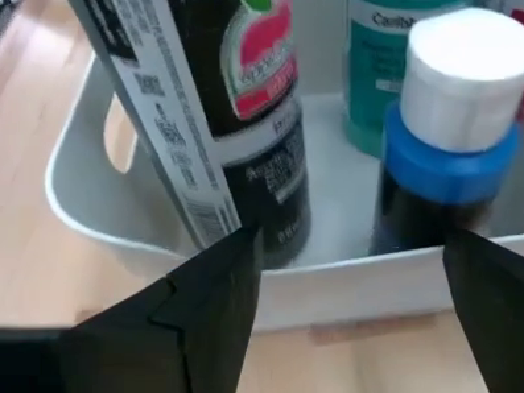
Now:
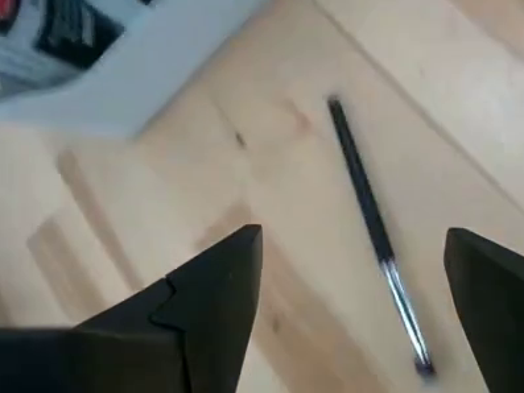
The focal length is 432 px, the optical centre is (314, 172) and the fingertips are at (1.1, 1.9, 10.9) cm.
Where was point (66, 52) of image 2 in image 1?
[247, 193]
